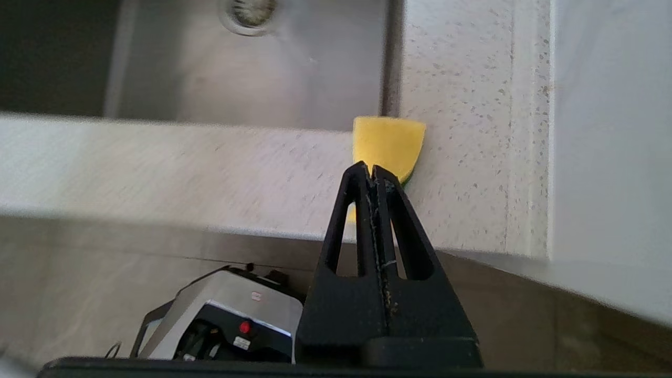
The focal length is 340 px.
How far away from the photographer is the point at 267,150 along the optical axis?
32.1cm

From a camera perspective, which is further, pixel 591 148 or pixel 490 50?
pixel 490 50

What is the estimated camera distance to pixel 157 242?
1.255 meters

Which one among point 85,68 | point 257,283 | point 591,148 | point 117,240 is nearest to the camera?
point 591,148

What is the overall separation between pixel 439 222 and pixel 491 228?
43 mm

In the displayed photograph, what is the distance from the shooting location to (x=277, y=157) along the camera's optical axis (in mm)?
318

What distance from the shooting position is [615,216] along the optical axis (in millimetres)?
198

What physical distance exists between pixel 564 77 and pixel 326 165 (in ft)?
0.669

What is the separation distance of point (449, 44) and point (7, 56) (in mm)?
539

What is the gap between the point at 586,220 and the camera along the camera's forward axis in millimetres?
223

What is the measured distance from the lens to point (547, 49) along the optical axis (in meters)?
0.283

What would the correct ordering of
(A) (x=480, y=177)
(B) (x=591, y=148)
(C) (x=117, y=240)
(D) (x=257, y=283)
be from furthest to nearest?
(C) (x=117, y=240) > (D) (x=257, y=283) > (A) (x=480, y=177) > (B) (x=591, y=148)

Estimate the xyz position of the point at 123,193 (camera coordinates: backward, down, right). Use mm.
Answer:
(-331, 4, -213)

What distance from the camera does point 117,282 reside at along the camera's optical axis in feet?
4.042

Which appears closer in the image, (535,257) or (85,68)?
(535,257)

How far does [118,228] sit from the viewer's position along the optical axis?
127.7 centimetres

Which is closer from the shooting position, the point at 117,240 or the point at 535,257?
the point at 535,257

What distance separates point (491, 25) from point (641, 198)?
207 mm

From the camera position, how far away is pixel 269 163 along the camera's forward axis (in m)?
0.318

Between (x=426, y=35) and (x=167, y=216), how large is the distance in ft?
0.986

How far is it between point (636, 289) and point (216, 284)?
1.024m

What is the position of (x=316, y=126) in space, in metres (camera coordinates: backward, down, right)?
(-0.562, -0.105, -0.038)

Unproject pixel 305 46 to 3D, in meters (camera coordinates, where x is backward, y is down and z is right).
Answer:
(-0.587, -0.250, -0.058)
